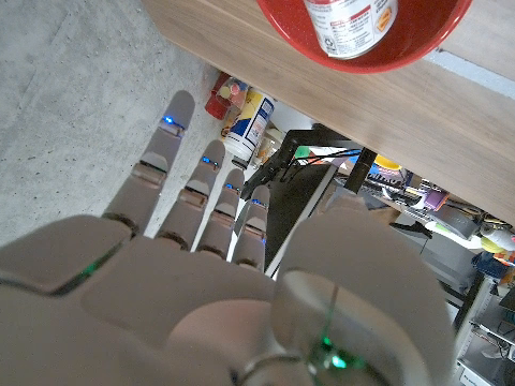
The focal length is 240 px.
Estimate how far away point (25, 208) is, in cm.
43.0
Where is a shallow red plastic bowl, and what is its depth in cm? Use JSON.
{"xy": [426, 20], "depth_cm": 17.7}
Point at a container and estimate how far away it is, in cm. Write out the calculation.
Location: (243, 138)
Edge pixels: (237, 118), (263, 131)
Apparent size = √((263 − 237)² + (131 − 118)²) = 29 px
Physical size ≈ 9.6 cm
Distance = focal length × physical size ÷ apparent size = 240 × 9.6 ÷ 29 = 79.4 cm
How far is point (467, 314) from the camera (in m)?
1.863
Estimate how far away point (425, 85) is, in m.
0.277
